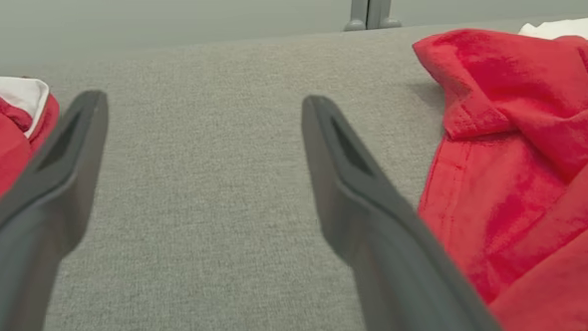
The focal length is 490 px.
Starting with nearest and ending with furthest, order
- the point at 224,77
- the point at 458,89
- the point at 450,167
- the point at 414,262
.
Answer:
the point at 414,262
the point at 450,167
the point at 458,89
the point at 224,77

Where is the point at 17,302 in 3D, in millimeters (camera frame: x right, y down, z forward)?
(-37, 19, 63)

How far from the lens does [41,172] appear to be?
7.6cm

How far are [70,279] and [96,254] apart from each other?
20 millimetres

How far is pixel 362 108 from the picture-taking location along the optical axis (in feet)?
1.318

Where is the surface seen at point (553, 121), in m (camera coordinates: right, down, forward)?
(0.159, -0.030, 0.338)

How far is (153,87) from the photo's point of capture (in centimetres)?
42.3

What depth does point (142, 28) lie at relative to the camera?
83.6 cm

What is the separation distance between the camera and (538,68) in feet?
1.217

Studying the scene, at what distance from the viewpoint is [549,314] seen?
0.839 ft

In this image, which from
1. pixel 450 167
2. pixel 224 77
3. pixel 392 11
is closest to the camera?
pixel 450 167

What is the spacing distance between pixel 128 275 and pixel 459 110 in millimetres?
248

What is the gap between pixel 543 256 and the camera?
28.0 centimetres

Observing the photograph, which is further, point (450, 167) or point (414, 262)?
point (450, 167)

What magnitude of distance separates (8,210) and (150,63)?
42.4 centimetres

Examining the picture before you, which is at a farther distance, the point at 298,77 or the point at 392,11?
the point at 392,11

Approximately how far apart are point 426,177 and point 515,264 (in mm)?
78

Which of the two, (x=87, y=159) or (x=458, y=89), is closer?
(x=87, y=159)

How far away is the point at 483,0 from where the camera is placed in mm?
954

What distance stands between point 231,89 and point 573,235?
25.6cm

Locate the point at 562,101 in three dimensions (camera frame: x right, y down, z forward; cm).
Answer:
(17.7, -4.5, 36.2)

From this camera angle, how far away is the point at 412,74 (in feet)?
1.472

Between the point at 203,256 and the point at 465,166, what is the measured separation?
178mm
